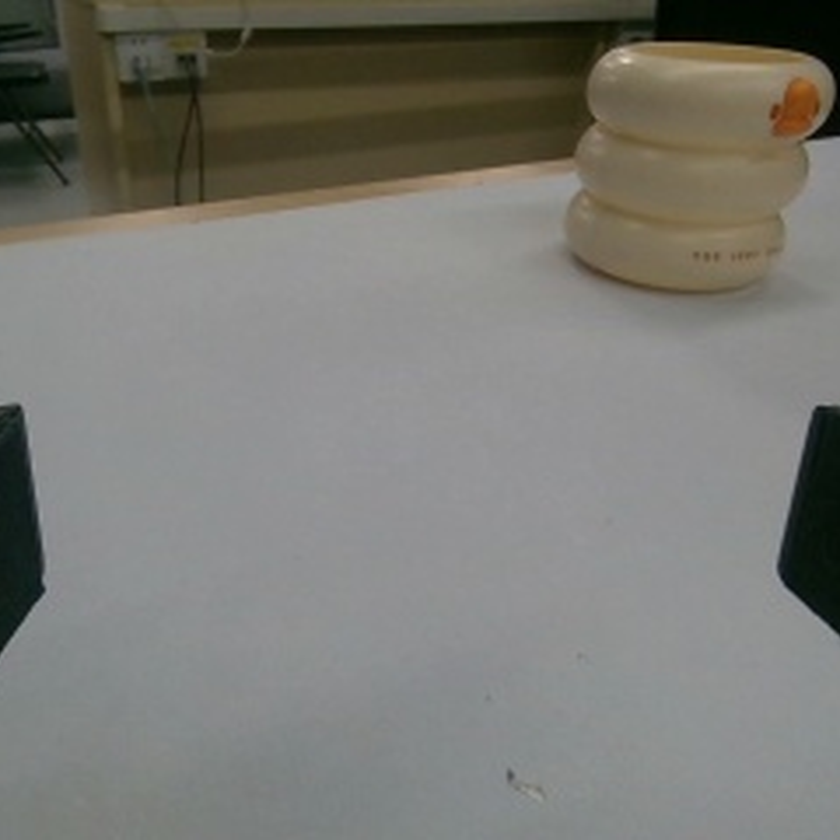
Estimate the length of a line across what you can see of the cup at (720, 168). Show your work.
Actual size ~ 9.8 cm
Opposite edges: (577, 144), (801, 183)
Size in pixels = sqrt((801 - 577)**2 + (183 - 144)**2) = 227 px
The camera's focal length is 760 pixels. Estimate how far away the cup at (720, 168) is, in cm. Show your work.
Depth = focal length * actual size / size in pixels = 760 * 9.8 / 227 = 32.8 cm
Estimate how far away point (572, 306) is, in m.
0.338
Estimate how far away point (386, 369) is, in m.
0.286
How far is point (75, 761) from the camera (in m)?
0.146
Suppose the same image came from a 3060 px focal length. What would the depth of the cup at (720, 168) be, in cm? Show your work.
Depth = focal length * actual size / size in pixels = 3060 * 9.8 / 227 = 132.1 cm
